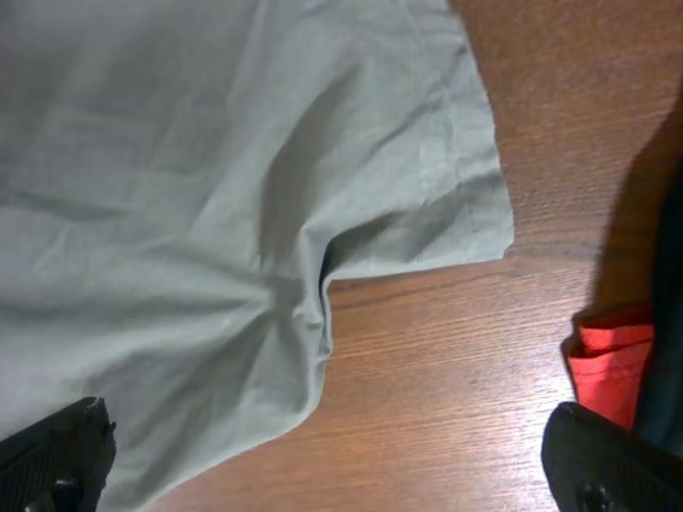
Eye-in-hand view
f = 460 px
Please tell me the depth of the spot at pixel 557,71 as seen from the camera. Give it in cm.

23.0 cm

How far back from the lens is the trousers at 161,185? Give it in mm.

247 mm

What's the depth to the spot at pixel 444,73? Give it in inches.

9.1 in

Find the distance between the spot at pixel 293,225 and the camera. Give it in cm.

24.6 cm

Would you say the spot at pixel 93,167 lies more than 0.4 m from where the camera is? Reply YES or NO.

NO

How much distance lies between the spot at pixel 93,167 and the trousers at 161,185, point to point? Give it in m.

0.040 m

